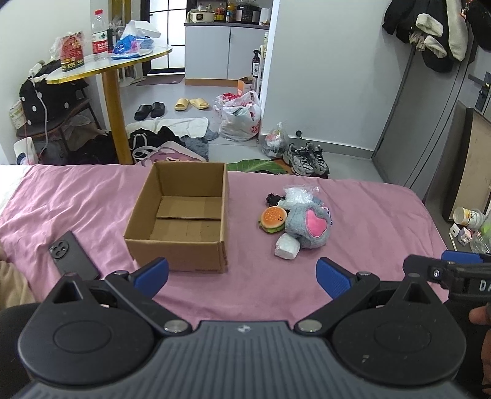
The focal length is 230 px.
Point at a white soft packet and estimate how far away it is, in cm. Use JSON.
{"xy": [287, 247], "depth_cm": 39.6}
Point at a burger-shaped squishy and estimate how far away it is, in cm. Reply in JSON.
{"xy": [273, 219], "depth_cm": 43.9}
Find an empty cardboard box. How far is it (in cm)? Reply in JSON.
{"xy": [181, 215], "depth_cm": 45.5}
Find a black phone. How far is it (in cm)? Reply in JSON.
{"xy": [74, 256], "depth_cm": 35.6}
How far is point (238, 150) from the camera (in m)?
1.425
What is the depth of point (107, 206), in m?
0.460
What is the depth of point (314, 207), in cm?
39.0
